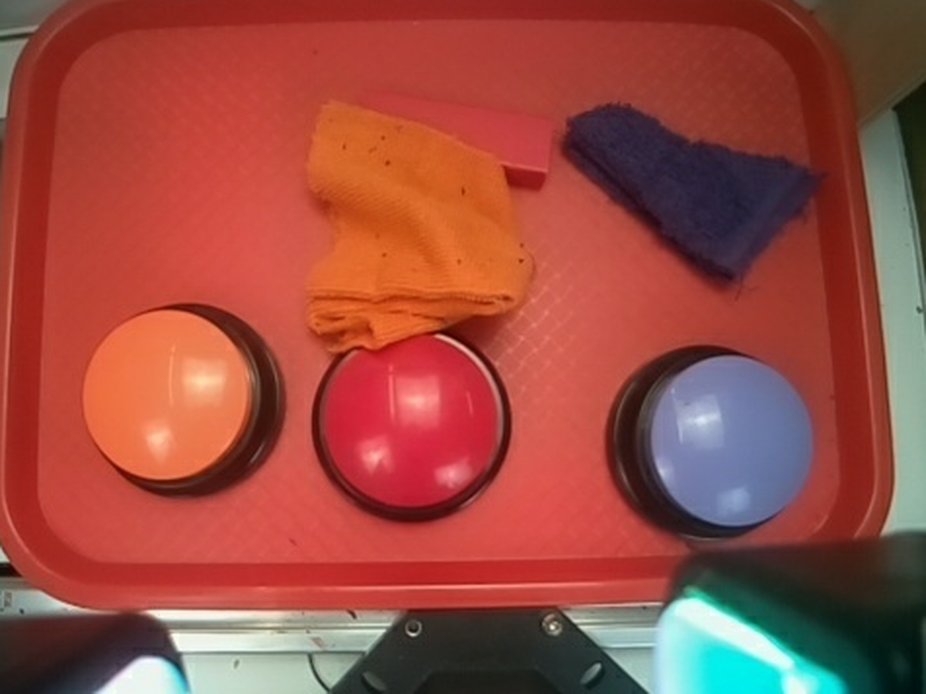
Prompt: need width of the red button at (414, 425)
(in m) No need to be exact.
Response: 0.08

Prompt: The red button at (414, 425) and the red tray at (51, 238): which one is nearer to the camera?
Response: red button

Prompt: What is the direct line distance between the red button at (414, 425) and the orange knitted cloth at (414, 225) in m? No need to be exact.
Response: 0.08

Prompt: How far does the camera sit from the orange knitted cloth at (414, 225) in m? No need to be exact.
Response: 0.26

